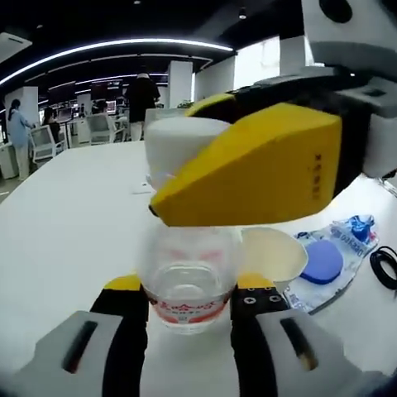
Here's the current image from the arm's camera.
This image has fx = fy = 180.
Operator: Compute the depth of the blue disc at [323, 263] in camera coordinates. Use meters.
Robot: About 0.192 m
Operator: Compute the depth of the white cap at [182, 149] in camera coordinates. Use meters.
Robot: About 0.050 m
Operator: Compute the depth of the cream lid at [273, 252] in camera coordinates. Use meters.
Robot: About 0.144 m
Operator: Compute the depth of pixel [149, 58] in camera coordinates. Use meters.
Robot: About 4.048 m
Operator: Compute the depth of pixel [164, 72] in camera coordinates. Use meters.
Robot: About 4.893 m
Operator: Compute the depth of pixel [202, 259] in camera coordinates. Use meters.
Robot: About 0.076 m
